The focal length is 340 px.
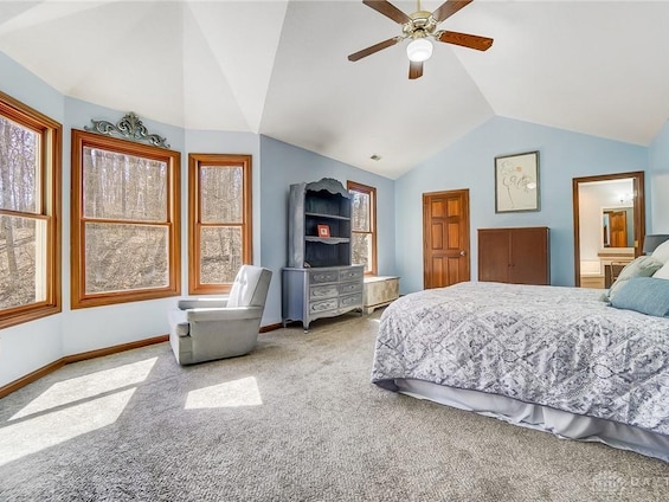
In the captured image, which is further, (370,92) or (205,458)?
(370,92)

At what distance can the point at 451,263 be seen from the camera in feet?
20.6

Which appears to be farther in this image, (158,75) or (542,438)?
(158,75)

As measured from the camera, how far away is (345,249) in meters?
5.45

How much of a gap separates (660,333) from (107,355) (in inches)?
176

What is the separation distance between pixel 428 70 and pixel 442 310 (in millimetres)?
3203

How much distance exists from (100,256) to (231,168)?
1.80 meters

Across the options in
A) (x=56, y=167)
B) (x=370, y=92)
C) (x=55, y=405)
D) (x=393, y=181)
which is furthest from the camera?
(x=393, y=181)

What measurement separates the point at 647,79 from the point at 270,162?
13.4 feet

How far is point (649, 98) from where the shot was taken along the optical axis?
133 inches

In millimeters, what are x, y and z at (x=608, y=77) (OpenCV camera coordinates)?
(2756, -1747, 3333)

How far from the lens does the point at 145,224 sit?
13.0 ft

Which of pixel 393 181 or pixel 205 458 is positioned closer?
pixel 205 458

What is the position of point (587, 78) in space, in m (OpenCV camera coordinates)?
(2.67, -1.81, 3.49)

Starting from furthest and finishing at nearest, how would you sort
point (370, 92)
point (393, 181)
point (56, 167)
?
point (393, 181)
point (370, 92)
point (56, 167)

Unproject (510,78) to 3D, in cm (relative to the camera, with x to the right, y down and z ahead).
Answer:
(219, -214, 414)

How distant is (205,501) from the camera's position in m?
1.46

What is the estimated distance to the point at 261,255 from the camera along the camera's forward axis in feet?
14.5

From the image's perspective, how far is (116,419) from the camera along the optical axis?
2.21 meters

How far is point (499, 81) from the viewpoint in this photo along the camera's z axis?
14.1ft

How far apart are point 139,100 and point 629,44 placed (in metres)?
4.69

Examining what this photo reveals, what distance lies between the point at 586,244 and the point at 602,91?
415 centimetres

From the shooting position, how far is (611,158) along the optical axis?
15.9 feet
